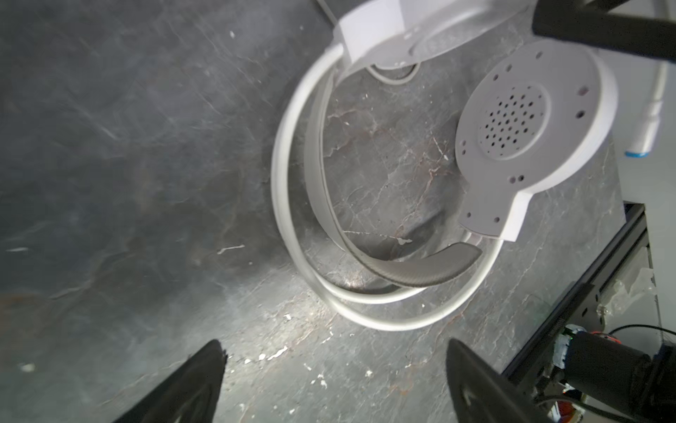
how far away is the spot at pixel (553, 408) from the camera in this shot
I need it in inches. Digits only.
11.0
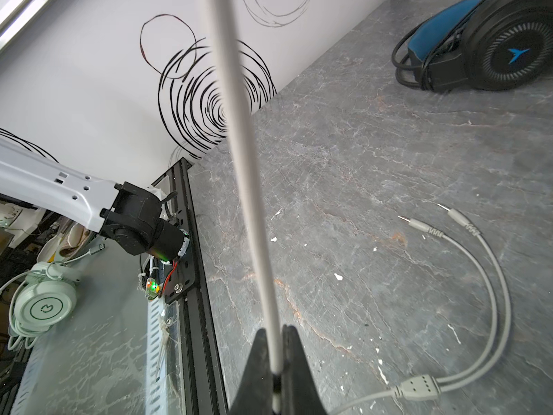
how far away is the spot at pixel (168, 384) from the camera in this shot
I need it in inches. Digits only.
12.6
